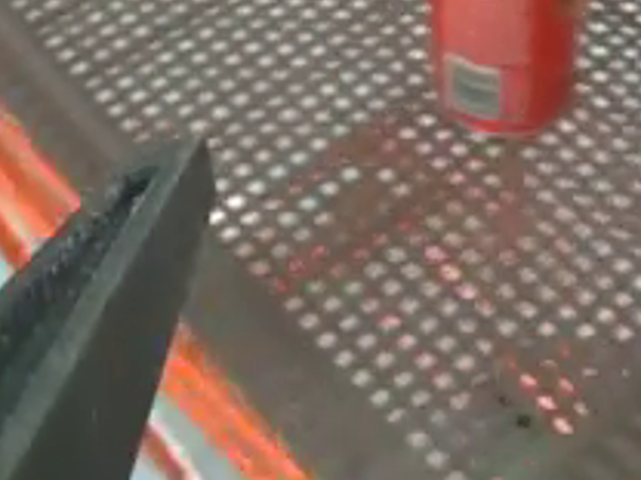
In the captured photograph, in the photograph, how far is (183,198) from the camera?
0.126 m

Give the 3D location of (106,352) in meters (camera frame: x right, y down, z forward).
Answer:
(-0.020, 0.011, 0.103)

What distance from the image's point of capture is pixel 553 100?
36.2cm

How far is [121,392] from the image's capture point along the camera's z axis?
107mm

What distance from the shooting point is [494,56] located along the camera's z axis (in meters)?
0.342

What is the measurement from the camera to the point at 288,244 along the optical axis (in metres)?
0.404

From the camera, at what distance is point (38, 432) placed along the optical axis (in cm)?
8.9

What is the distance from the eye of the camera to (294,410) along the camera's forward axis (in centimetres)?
29.2

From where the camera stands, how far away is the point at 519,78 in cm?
34.8

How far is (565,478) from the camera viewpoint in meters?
0.270

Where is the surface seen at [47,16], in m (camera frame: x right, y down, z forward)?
(-0.119, -0.101, 0.486)
